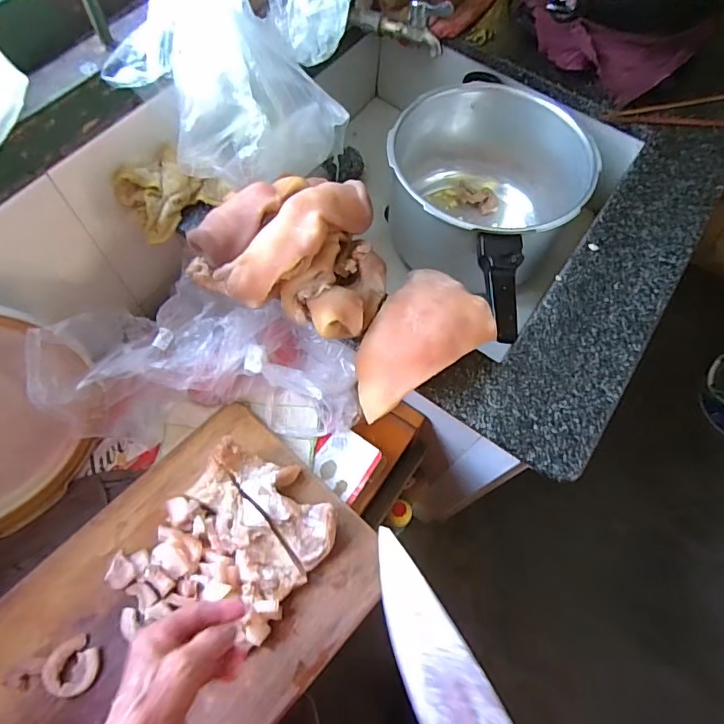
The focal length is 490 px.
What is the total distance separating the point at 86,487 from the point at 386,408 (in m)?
0.39

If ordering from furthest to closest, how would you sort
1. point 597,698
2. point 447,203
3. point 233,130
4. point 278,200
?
point 597,698 > point 447,203 > point 233,130 > point 278,200

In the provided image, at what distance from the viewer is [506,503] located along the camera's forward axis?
1213 millimetres

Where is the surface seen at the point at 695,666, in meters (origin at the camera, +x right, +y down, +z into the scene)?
(0.774, 0.707, 1.127)

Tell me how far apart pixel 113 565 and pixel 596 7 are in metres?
0.90

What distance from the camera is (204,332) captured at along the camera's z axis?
0.57 meters

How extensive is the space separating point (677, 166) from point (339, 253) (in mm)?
501

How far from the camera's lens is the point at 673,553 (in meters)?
1.21

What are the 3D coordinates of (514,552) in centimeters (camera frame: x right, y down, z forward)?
(37.1, 46.4, 118.2)

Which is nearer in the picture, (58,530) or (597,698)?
(58,530)

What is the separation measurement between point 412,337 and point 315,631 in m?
0.31

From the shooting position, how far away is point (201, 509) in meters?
0.54

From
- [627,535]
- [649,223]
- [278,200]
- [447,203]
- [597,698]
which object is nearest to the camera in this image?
[278,200]

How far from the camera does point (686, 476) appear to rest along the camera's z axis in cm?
126.9

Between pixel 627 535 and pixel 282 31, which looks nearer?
pixel 282 31

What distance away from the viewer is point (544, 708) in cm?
104.6

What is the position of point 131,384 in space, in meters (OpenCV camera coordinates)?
(-0.260, 0.026, 0.548)

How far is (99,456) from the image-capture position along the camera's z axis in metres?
0.60

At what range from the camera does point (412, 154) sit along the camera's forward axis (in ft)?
2.26

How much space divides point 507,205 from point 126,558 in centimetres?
73.9

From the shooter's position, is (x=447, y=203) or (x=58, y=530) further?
(x=447, y=203)

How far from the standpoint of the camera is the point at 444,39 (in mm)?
743

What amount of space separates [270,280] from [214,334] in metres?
0.13
